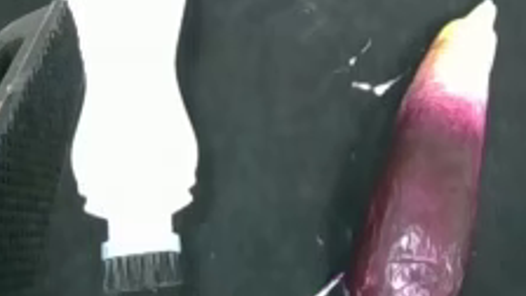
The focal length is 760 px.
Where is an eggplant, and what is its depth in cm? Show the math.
Location: (402, 280)
Edge pixels: (387, 164), (476, 192)
Size in pixels = sqrt((476 - 387)^2 + (192 - 164)^2) = 93 px
Actual size: about 3.5 cm
Depth = focal length * actual size / size in pixels = 760 * 3.5 / 93 = 28.6 cm
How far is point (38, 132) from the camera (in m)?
0.103
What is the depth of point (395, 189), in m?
0.281
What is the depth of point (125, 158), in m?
0.259
